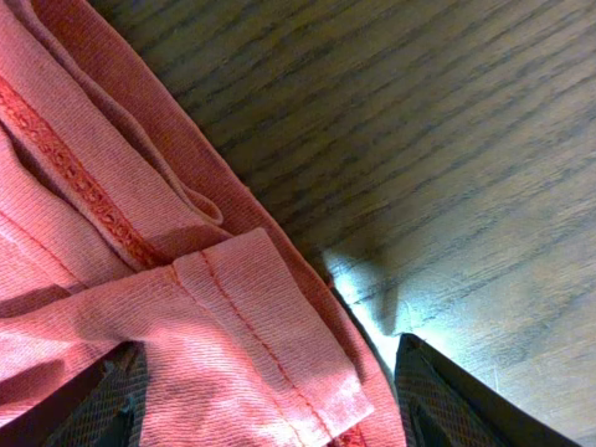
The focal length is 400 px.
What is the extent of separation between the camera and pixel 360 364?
4.04 inches

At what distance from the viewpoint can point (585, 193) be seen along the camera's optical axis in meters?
0.093

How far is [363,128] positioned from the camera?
85 millimetres

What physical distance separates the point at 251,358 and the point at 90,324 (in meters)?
0.037

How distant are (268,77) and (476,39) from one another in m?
0.041

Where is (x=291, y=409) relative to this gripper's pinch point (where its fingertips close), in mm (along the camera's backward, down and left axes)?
(-2, 10, -6)

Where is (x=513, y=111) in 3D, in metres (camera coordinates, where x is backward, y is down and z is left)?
(-0.086, -0.023, -0.044)

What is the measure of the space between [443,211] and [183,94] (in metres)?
0.062

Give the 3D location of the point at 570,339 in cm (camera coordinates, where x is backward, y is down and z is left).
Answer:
(-10.8, 3.0, -7.0)

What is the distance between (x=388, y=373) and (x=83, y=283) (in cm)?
8.0

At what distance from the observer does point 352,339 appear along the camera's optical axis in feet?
0.330

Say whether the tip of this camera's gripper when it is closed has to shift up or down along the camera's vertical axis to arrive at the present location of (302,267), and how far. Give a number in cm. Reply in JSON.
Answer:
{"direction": "up", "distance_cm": 2.4}

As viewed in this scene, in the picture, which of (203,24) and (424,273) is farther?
(424,273)

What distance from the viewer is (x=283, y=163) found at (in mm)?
87

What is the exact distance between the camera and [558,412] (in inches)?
4.64

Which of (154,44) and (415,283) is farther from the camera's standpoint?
(415,283)

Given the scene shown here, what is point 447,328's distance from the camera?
10.6cm

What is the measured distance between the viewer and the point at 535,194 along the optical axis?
0.305ft

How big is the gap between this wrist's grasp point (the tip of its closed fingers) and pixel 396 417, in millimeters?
39

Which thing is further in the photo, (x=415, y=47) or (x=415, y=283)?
(x=415, y=283)

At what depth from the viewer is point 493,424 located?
2.36 inches

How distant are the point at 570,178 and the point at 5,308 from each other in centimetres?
13.1

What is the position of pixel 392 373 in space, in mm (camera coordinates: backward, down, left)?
(-110, 40, -25)

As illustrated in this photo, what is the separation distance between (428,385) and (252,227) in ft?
0.155

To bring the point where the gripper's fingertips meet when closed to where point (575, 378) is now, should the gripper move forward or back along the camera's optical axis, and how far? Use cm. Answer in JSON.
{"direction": "forward", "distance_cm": 1.9}
